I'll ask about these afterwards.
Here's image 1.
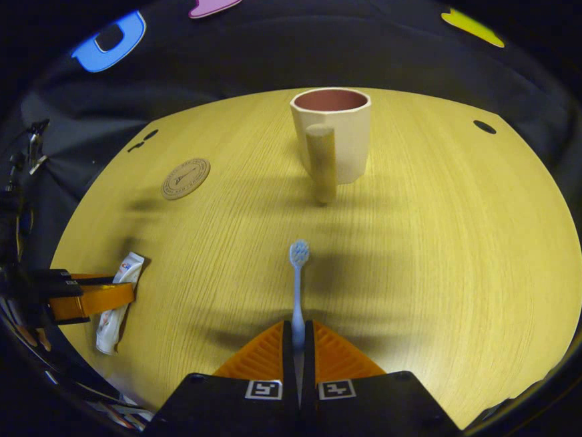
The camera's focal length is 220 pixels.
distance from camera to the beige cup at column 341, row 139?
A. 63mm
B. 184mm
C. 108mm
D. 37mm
B

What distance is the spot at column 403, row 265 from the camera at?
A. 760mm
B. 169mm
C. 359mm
B

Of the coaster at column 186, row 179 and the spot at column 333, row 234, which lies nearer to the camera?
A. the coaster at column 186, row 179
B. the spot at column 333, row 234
B

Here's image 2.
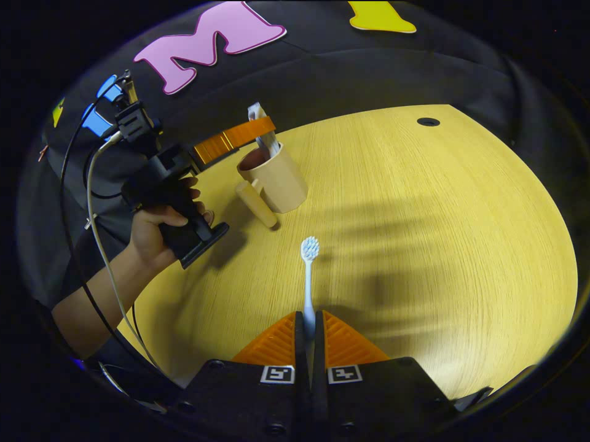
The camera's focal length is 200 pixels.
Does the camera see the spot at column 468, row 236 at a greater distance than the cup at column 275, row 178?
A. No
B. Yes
A

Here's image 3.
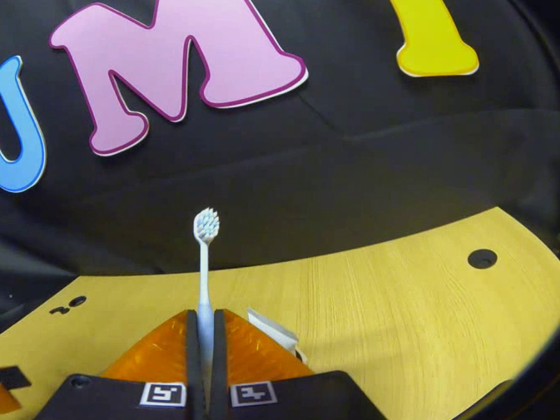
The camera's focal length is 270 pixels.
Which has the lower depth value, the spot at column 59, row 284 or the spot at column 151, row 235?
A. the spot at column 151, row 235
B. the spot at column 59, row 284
A

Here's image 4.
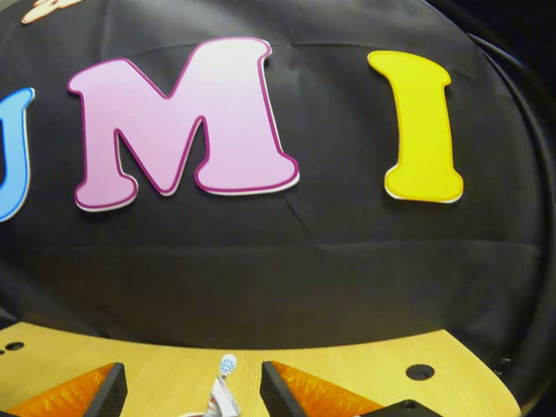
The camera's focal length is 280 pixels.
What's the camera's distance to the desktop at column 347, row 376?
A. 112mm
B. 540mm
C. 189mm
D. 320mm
D

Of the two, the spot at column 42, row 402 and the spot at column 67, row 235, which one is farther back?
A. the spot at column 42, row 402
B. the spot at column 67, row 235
B

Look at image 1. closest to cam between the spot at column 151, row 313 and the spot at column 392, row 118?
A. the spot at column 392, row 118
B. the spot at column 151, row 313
B

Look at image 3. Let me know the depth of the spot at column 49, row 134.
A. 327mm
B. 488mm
A

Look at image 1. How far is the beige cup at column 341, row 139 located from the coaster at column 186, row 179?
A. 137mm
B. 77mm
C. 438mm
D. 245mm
D

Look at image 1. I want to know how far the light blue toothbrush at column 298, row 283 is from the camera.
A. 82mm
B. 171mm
B

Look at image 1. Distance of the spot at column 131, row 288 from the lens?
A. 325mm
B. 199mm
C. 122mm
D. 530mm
B

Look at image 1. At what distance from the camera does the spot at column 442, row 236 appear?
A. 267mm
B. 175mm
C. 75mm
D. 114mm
B

